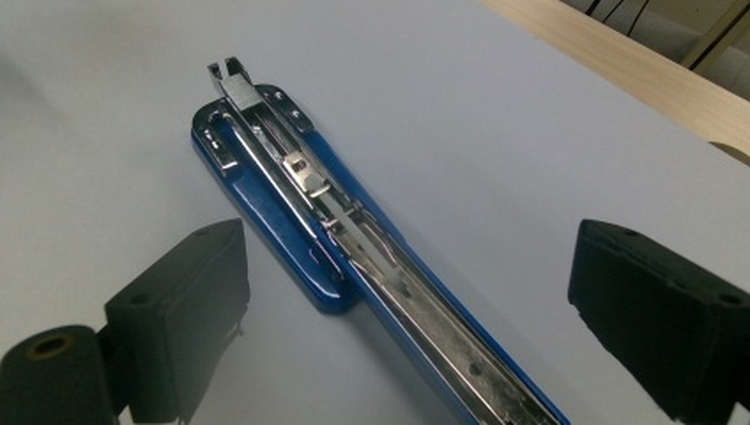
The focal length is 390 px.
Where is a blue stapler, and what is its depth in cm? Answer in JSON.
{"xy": [287, 181], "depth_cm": 16.9}
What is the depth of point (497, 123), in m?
0.233
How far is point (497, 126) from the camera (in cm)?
23.2
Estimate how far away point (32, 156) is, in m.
0.201
